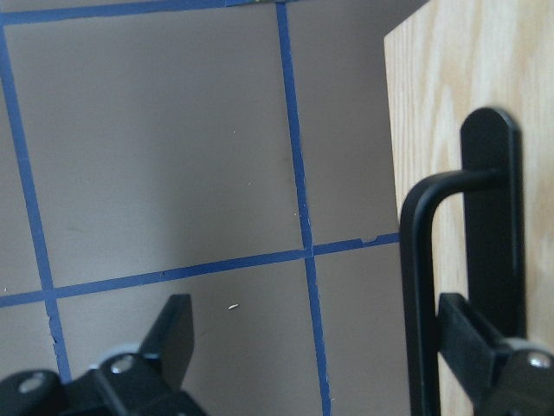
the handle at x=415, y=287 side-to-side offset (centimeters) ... 3.2 to the right
